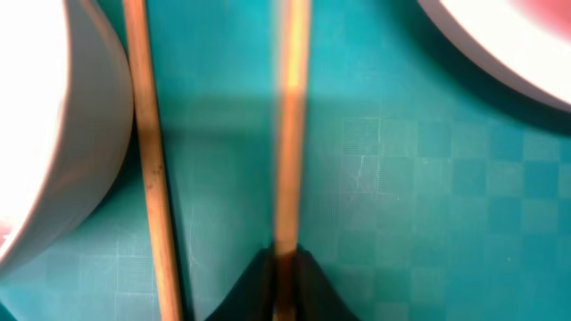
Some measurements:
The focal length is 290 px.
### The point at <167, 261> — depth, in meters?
0.097 m

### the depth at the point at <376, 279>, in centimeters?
9.8 cm

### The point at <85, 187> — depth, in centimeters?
7.1 cm

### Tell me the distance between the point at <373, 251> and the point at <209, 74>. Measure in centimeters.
8.3 cm

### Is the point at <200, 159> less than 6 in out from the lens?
yes

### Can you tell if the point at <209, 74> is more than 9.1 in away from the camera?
no

